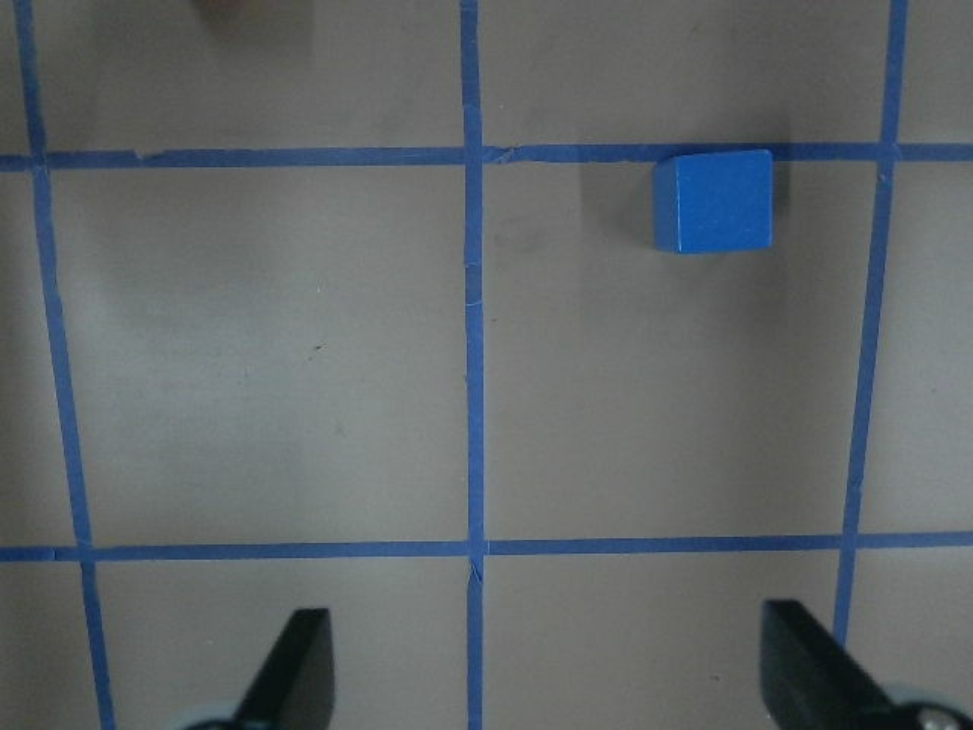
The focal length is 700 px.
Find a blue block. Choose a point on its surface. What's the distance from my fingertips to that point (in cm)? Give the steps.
Where the fingertips would meet: at (543, 624), depth ~ 16.0 cm
Blue block: at (715, 198), depth ~ 35.9 cm
Forward = object depth - fingertip depth = 35.9 - 16.0 = 19.9 cm
Right of the fingertips ~ 10.1 cm
Down from the fingertips ~ -14.3 cm
Total distance = sqrt(forward**2 + right**2 + down**2) = sqrt(19.9**2 + 10.1**2 + (-14.3)**2) = 26.5 cm
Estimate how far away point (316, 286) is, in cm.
41.3
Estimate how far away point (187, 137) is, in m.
0.396
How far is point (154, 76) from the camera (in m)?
0.390
